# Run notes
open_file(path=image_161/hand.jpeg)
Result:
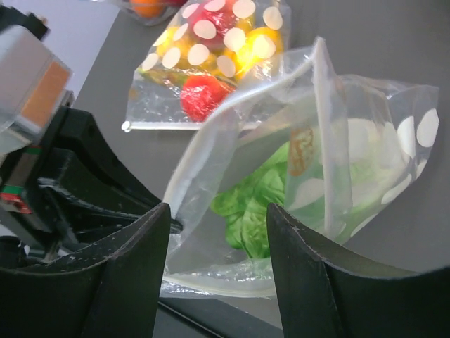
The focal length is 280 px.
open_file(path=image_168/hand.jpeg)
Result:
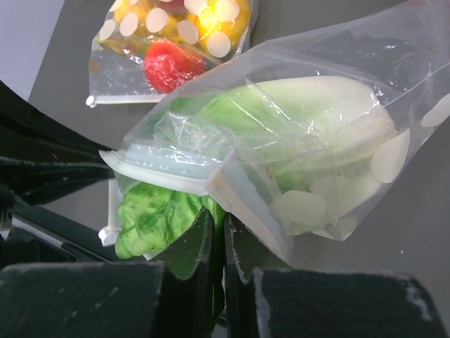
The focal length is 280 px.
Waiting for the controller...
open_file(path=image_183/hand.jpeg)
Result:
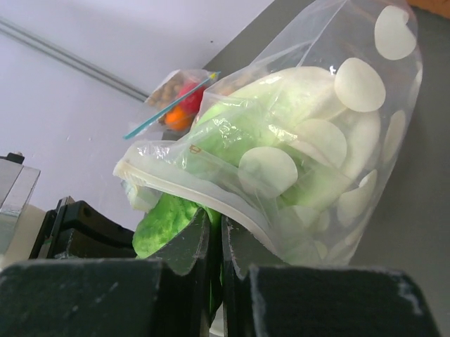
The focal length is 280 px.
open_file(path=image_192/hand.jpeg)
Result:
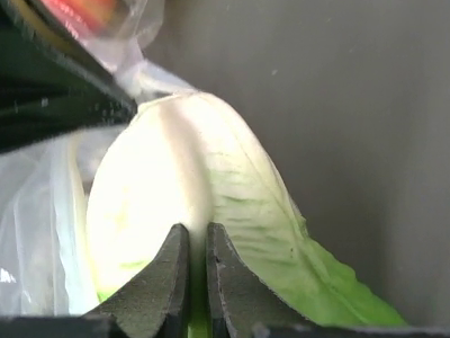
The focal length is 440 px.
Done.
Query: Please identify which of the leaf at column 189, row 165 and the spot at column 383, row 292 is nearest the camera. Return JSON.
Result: {"answer": "leaf at column 189, row 165"}
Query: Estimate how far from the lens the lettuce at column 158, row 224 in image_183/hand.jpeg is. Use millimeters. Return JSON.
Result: {"answer_mm": 160}
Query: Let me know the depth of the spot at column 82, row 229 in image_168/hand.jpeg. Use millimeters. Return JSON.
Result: {"answer_mm": 455}
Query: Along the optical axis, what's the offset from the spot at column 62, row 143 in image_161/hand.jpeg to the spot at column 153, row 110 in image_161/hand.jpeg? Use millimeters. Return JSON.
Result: {"answer_mm": 253}
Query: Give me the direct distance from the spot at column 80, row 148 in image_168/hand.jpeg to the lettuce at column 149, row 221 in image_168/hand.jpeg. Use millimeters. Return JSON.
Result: {"answer_mm": 85}
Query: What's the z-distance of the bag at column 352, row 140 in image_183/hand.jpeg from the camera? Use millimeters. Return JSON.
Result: {"answer_mm": 150}
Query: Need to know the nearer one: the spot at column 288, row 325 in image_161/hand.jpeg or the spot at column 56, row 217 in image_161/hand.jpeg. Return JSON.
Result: {"answer": "spot at column 288, row 325 in image_161/hand.jpeg"}
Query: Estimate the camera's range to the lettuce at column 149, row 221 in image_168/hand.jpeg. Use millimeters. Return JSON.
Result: {"answer_mm": 164}
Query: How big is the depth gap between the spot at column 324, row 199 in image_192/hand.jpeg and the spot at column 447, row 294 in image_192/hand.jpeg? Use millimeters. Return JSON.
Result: {"answer_mm": 38}
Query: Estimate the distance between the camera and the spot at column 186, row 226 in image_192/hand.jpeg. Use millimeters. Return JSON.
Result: {"answer_mm": 138}
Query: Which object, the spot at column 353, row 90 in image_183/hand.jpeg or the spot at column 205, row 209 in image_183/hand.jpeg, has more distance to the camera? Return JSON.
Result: {"answer": "spot at column 353, row 90 in image_183/hand.jpeg"}
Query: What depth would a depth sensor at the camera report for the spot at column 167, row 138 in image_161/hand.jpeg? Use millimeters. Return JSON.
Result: {"answer_mm": 465}
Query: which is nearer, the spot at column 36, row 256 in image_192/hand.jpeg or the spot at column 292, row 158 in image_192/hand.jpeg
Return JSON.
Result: {"answer": "spot at column 292, row 158 in image_192/hand.jpeg"}
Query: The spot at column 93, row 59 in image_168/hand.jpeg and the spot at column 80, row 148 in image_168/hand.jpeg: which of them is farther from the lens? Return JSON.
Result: {"answer": "spot at column 93, row 59 in image_168/hand.jpeg"}
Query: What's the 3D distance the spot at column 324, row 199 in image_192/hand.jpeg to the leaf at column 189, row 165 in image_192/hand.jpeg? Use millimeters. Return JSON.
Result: {"answer_mm": 121}
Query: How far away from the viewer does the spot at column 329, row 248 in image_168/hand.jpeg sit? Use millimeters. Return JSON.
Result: {"answer_mm": 275}
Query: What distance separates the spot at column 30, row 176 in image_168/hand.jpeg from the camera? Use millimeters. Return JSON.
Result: {"answer_mm": 193}
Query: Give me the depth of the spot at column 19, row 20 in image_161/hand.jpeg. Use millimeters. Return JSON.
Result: {"answer_mm": 103}
